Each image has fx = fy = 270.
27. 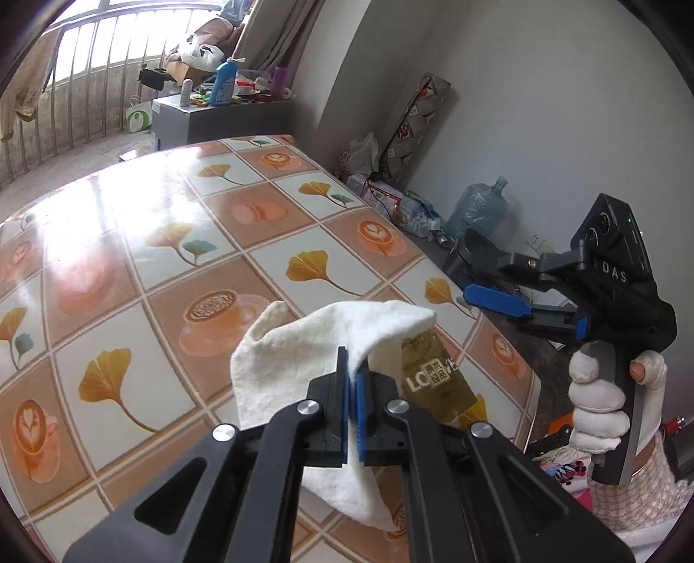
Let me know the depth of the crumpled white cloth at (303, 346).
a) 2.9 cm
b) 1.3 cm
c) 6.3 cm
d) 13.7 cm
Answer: d) 13.7 cm
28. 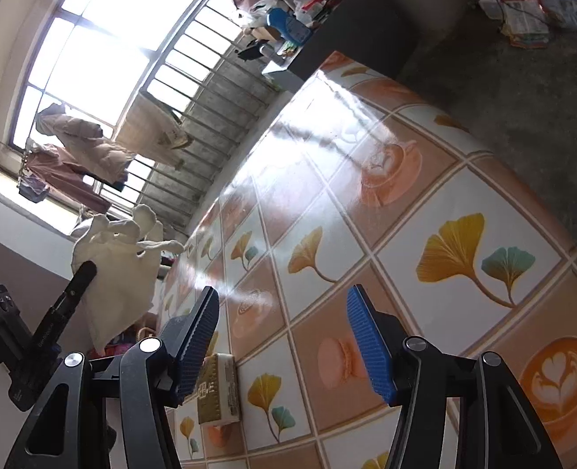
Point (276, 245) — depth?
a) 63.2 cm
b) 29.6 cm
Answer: b) 29.6 cm
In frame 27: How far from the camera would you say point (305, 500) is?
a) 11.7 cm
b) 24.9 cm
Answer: a) 11.7 cm
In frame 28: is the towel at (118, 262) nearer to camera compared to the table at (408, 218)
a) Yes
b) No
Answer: b) No
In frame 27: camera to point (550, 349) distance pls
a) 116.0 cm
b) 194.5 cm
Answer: a) 116.0 cm
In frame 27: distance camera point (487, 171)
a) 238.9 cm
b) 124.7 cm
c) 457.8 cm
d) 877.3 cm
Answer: b) 124.7 cm
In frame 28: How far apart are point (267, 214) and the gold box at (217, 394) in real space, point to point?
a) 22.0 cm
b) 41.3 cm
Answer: a) 22.0 cm
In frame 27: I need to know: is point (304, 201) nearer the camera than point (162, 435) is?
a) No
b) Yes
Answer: a) No
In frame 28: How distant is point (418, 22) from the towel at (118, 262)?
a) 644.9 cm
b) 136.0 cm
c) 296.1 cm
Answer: b) 136.0 cm
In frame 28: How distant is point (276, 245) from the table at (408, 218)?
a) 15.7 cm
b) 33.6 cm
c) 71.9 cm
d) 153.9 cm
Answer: a) 15.7 cm
